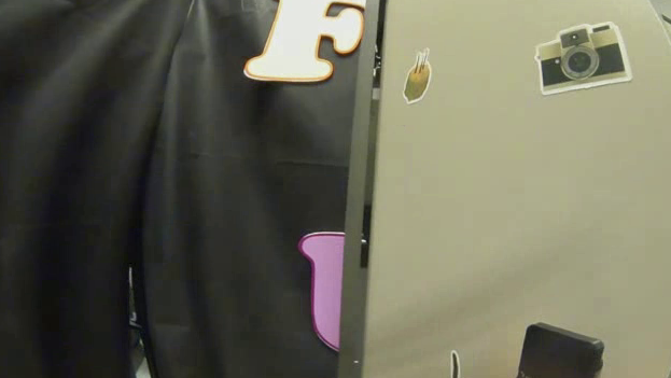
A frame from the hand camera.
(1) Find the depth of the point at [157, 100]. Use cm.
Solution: 59.4 centimeters.
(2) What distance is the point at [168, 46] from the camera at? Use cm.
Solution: 60.9 centimeters.
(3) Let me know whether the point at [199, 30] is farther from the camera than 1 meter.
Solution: No.
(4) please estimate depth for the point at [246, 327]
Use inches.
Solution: 24.7 inches.
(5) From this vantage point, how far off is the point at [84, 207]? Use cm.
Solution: 43.4 centimeters.
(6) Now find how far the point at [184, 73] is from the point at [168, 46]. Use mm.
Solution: 82 millimeters.
